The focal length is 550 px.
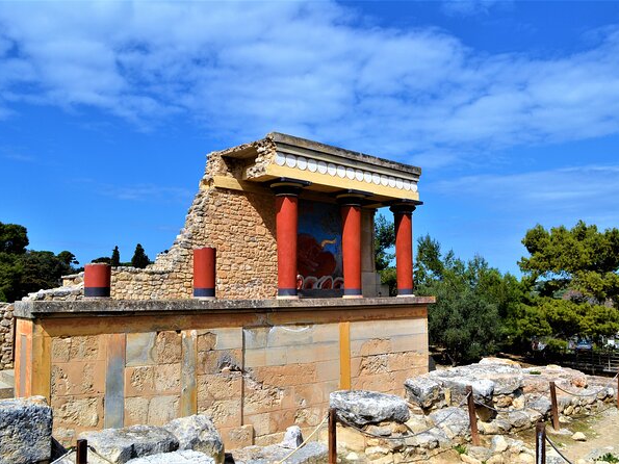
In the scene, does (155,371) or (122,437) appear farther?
(155,371)

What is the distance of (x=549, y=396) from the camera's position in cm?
1157

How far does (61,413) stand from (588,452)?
8.20m

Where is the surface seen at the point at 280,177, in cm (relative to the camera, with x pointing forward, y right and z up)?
(1243, -65, 123)

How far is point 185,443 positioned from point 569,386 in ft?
32.6

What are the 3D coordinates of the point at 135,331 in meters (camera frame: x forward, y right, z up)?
(7.78, -2.44, -1.40)

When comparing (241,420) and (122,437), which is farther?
(241,420)

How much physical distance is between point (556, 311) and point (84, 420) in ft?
56.8

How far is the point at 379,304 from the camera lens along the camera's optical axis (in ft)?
38.5

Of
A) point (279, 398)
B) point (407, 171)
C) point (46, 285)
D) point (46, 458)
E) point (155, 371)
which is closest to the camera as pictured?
point (46, 458)

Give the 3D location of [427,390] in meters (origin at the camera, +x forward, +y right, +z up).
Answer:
(10.24, 2.18, -2.94)

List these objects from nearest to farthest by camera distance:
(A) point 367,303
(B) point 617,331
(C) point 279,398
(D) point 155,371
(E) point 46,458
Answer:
(E) point 46,458
(D) point 155,371
(C) point 279,398
(A) point 367,303
(B) point 617,331

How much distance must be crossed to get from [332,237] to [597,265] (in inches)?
461

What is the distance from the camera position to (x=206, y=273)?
9507 millimetres

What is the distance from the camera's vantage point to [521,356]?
23.0m

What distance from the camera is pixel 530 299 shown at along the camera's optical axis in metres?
21.4

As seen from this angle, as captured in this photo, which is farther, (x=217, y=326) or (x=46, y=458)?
(x=217, y=326)

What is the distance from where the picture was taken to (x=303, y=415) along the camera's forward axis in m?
9.69

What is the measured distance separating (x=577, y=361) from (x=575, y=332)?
4.59 feet

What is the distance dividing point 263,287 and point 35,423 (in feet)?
30.1

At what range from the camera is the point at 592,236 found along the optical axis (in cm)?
2085

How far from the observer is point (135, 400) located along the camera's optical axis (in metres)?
7.67

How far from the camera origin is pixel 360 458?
7.68 meters
